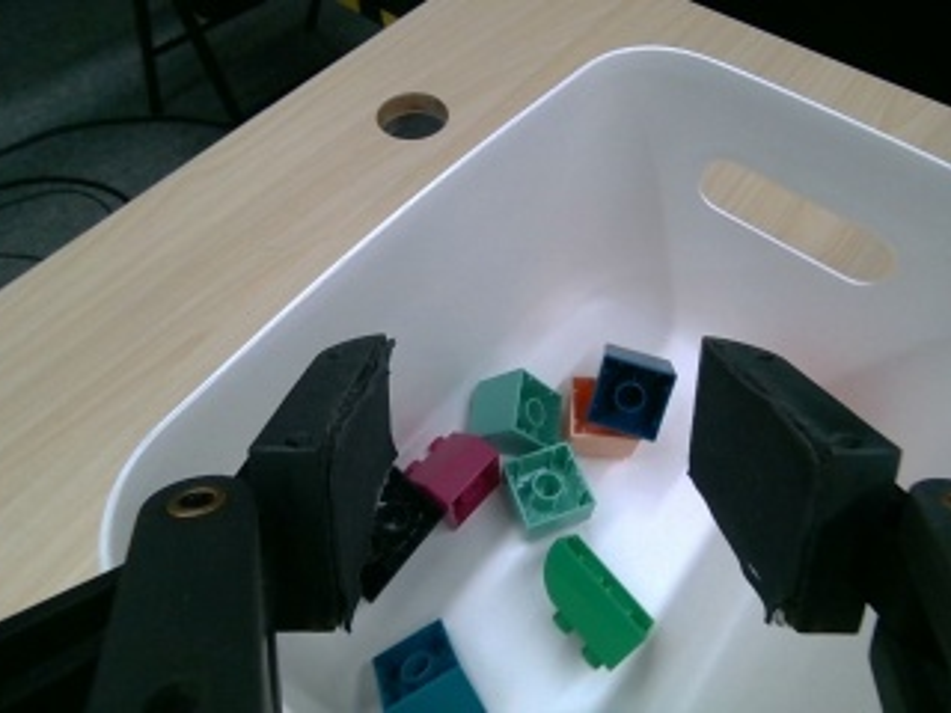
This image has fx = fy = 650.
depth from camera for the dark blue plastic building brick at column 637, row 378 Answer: 27.6 cm.
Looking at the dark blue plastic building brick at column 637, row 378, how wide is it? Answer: 3.1 cm.
